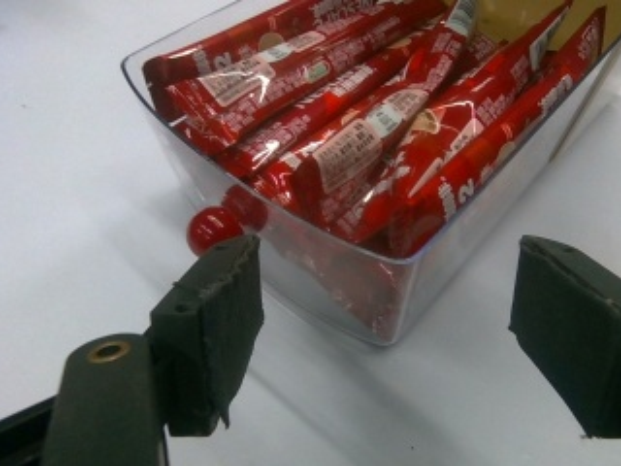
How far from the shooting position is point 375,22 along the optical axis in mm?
181

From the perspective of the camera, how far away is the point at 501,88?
145mm

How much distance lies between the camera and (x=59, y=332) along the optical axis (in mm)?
147

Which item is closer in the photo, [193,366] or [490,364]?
[193,366]

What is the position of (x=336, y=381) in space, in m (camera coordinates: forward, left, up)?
(0.139, -0.009, -0.049)

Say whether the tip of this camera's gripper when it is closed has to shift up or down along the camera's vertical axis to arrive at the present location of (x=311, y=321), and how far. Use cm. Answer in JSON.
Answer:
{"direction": "down", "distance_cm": 2.5}

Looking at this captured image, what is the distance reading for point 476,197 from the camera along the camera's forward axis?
0.114m

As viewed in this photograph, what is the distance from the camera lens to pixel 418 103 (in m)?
0.139

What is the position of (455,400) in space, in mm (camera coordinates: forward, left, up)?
(135, -48, -56)

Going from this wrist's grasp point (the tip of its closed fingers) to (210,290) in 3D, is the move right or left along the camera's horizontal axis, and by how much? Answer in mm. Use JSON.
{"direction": "left", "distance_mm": 36}

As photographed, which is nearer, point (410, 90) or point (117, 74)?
point (410, 90)

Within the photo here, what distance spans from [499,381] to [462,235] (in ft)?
0.176

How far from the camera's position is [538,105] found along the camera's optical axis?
131mm

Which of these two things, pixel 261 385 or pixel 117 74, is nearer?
pixel 261 385

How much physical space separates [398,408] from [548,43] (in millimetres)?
151

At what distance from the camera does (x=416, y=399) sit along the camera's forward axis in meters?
0.136

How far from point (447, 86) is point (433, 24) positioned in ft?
0.204

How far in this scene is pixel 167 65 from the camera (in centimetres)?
14.9

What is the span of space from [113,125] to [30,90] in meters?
0.057

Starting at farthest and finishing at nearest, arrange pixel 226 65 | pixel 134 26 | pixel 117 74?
pixel 134 26
pixel 117 74
pixel 226 65

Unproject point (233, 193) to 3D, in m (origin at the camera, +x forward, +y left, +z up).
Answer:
(0.117, 0.020, 0.011)

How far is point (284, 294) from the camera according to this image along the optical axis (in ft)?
0.513

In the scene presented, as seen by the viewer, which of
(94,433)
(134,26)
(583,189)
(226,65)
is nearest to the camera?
(94,433)

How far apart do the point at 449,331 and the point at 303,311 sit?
2.14 inches

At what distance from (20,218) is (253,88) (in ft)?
0.357

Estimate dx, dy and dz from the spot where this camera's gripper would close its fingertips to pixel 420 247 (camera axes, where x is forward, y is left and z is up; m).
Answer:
(-0.002, -0.010, 0.003)

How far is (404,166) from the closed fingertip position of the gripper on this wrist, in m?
0.029
